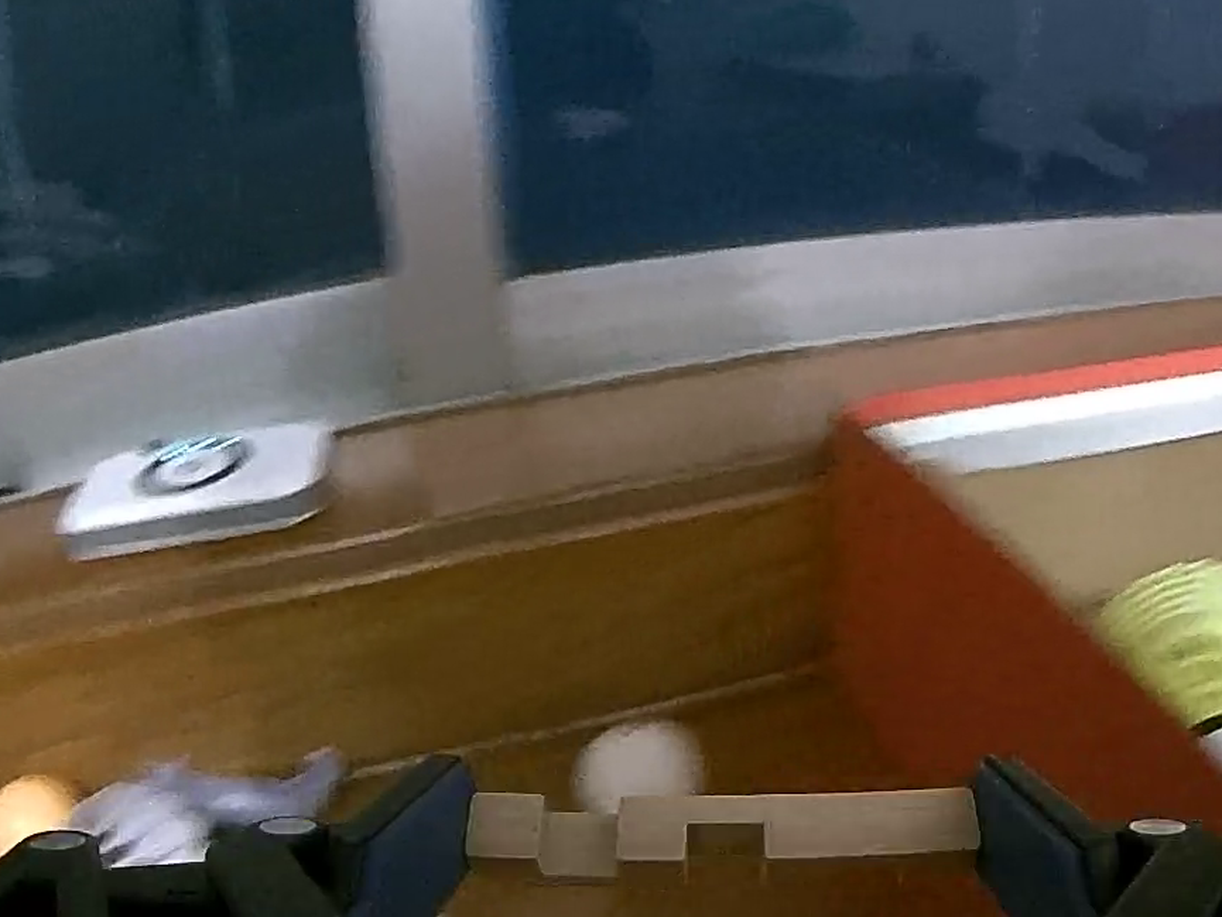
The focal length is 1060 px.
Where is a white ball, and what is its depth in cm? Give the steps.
Position in the image: (653, 755)
Endpoints: (574, 780), (700, 749)
Span in the image = √((700 − 574)² + (780 − 749)²) = 130 px
Actual span ≈ 4.3 cm
Depth = focal length × actual span ÷ span in the image = 1060 × 4.3 ÷ 130 = 35.1 cm
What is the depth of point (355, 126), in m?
0.393
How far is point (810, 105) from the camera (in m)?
0.442
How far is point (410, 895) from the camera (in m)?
0.120
